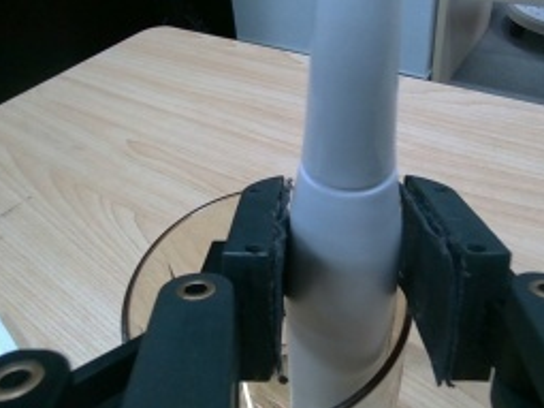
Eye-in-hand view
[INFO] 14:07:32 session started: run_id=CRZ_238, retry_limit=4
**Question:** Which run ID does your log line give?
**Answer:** CRZ_238

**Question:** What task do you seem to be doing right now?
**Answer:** Putting an object into or taking it out of a cup

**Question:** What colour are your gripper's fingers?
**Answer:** Your gripper's fingers are black.

**Question:** Is the distance from the camera to the spot at pixel (203, 139) smaller than the distance from the camera to the spot at pixel (357, 372)?
**Answer:** No.

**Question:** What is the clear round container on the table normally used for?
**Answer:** Holding drinks

